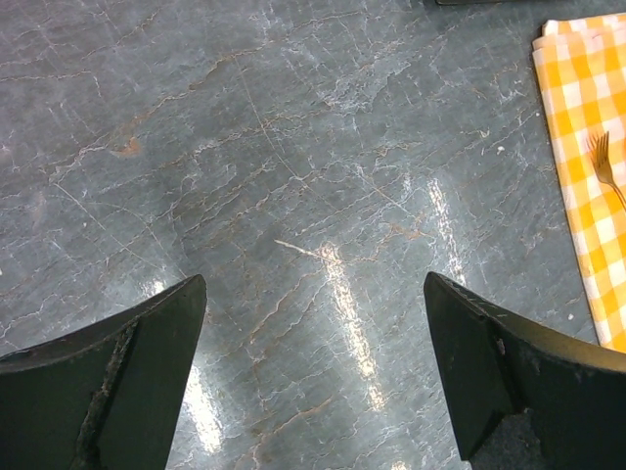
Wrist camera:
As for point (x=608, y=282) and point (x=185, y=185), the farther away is point (x=608, y=282).
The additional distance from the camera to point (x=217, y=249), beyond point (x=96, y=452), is 23.6 cm.
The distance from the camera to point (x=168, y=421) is 11.4 cm.
